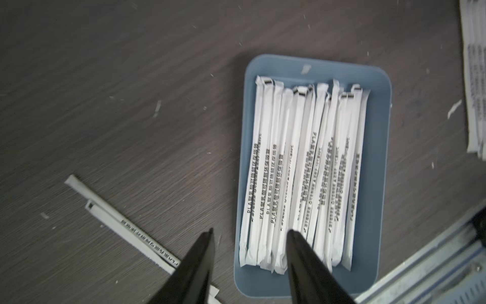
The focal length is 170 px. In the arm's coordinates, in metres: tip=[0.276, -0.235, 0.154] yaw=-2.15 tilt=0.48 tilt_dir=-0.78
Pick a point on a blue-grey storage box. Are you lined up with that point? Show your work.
Blue-grey storage box: pixel (257, 283)
Going straight down, the gripper lands at: (235, 187)
Error right in the picture ≈ 0.024 m
Error up in the picture ≈ -0.108 m
Picture right, in the arm's axes = (cos(yaw), sin(yaw)) = (cos(-2.15), sin(-2.15)) = (-0.547, -0.837)
Picture up, in the arm's axes = (-sin(yaw), cos(yaw)) = (0.837, -0.547)
Move = error right × picture right + error up × picture up = 0.024 × (-0.547, -0.837) + (-0.108) × (0.837, -0.547) = (-0.104, 0.039) m
Target = tip + move = (0.276, -0.235) + (-0.104, 0.039) = (0.172, -0.196) m
Length of the move = √((-0.104)² + 0.039²) = 0.111 m
Lined up (within 0.02 m)? 0.111 ≥ 0.02, so no
